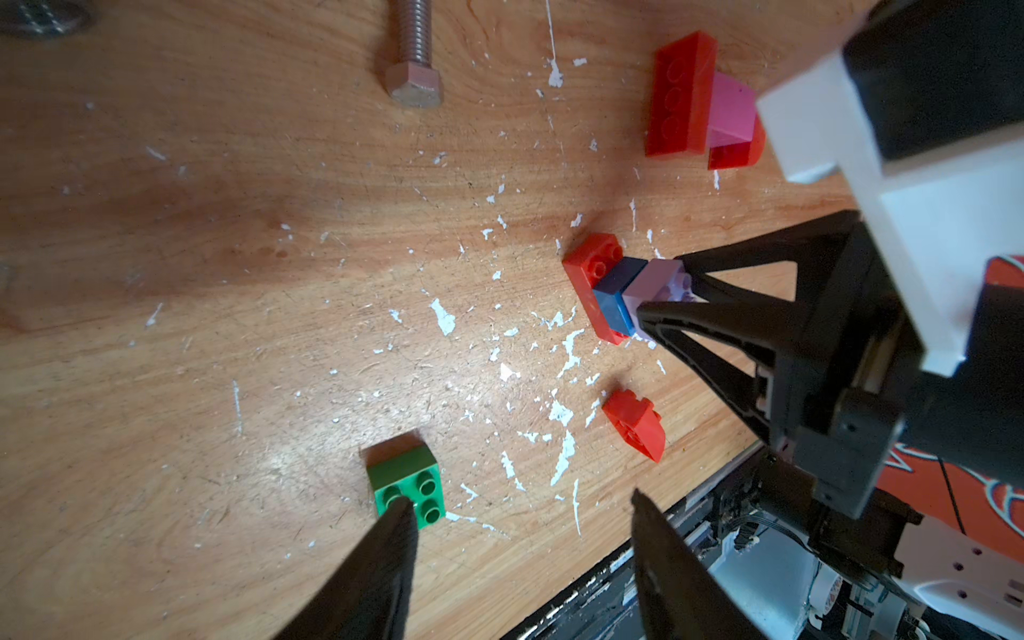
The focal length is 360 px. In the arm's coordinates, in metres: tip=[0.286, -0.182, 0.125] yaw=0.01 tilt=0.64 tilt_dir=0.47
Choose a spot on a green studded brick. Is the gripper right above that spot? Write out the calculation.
Green studded brick: pixel (407, 480)
Where the gripper would land: (400, 380)
Offset right in the image ≈ -0.004 m
Offset up in the image ≈ -0.042 m
Image right, in the arm's axes = (cos(yaw), sin(yaw)) = (cos(0.01), sin(0.01)) = (1.000, 0.010)
Image up, in the arm's axes = (-sin(yaw), cos(yaw)) = (-0.010, 1.000)
Move = offset right × image right + offset up × image up = -0.004 × (1.000, 0.010) + (-0.042) × (-0.010, 1.000) = (-0.004, -0.042) m
Target = tip + move = (0.286, -0.182) + (-0.004, -0.042) = (0.282, -0.224) m
Length of the move = √((-0.004)² + (-0.042)²) = 0.042 m
Lined up (within 0.02 m)? 0.042 ≥ 0.02, so no
